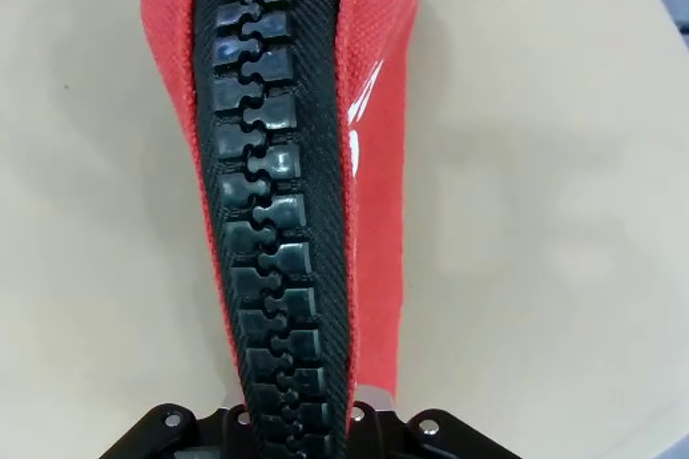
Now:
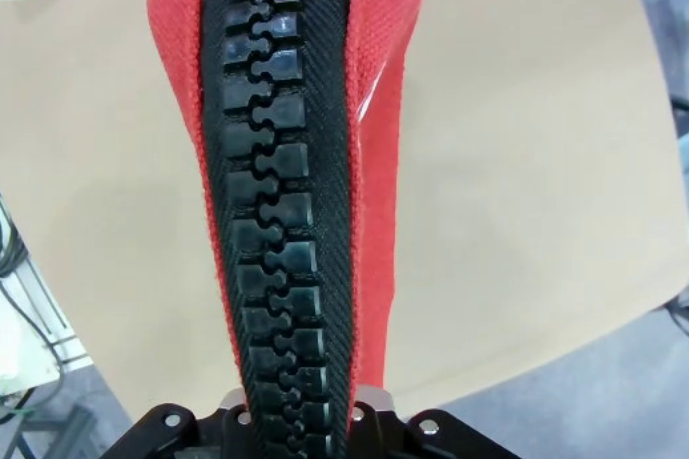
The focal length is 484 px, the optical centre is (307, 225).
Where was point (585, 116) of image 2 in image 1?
[487, 113]
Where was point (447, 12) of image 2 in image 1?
[129, 19]
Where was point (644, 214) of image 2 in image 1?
[676, 273]
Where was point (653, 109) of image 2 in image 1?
[648, 50]
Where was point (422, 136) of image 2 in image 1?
[156, 253]
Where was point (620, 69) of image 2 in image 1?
out of view
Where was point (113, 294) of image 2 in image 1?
out of view
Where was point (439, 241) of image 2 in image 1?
hidden
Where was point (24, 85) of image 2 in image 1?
out of view
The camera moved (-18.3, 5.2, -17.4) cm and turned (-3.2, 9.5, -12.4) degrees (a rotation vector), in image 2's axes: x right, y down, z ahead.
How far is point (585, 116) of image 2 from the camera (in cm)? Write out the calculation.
In image 1: (487, 113)
Lens distortion: too large to triangulate
Depth by eye ≈ 34.7 cm
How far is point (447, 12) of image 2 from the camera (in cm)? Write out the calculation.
In image 1: (129, 19)
Lens distortion: too large to triangulate
Depth by eye ≈ 33.0 cm
